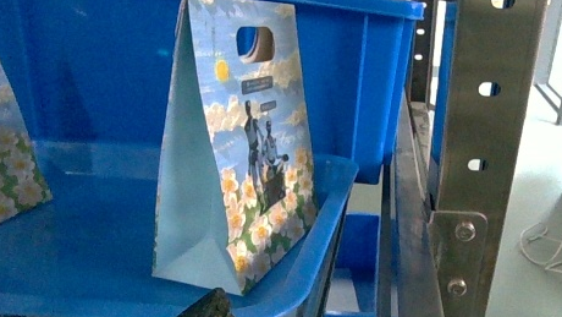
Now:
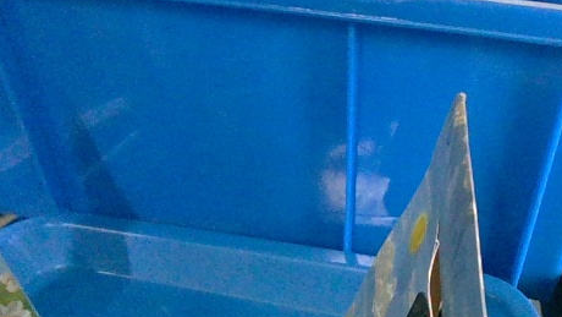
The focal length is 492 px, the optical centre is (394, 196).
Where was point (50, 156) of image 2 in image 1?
[41, 88]
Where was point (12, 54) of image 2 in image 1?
[30, 15]
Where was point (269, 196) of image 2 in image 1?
hidden
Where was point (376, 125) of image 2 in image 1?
hidden
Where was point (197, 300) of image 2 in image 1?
[141, 183]
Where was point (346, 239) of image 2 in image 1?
hidden
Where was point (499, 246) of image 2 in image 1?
[339, 138]
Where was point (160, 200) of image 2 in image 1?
[118, 120]
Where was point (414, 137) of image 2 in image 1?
hidden
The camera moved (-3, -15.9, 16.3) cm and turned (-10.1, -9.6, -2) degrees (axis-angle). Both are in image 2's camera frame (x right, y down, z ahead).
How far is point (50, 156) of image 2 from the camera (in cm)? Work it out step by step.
In image 1: (41, 88)
Lens distortion: small
With the camera's turn undone = (41, 88) rotated by (10.1, 9.6, 2) degrees = (144, -2)
Disparity in y = -2 − 156 = -158 px
Pixels from centre = -2 − 196 = -198 px
Depth = (focal length × move down − pixels from centre × move ahead) ÷ disparity = (492 × (-15.9) − (-198) × 16.3) ÷ (-158) = (-7822.8 − (-3227.4)) ÷ (-158) = -4595.4 ÷ (-158) = 29.1 cm
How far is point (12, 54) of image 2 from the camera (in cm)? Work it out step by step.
In image 1: (30, 15)
Lens distortion: small
With the camera's turn undone = (30, 15) rotated by (10.1, 9.6, 2) degrees = (129, -77)
Disparity in y = -77 − 54 = -131 px
Pixels from centre = -77 − 196 = -273 px
Depth = (focal length × move down − pixels from centre × move ahead) ÷ disparity = (492 × (-15.9) − (-273) × 16.3) ÷ (-131) = (-7822.8 − (-4449.9)) ÷ (-131) = -3372.9 ÷ (-131) = 25.7 cm
